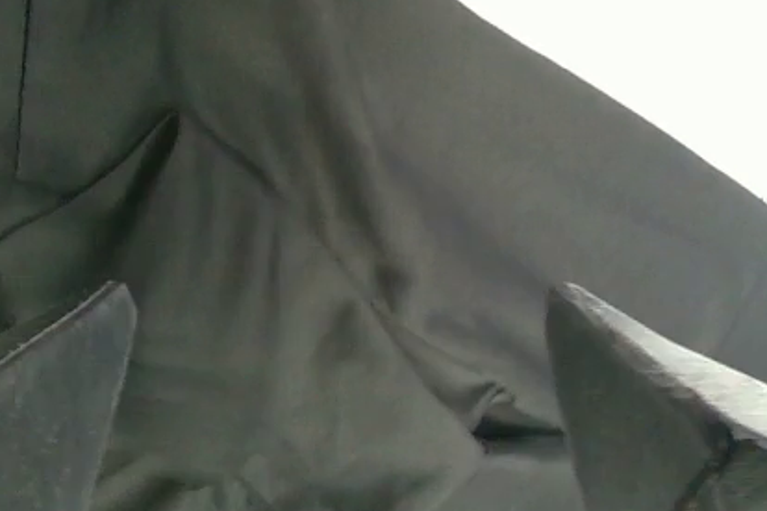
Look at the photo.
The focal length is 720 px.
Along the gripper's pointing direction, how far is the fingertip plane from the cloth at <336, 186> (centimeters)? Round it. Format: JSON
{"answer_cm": 5}
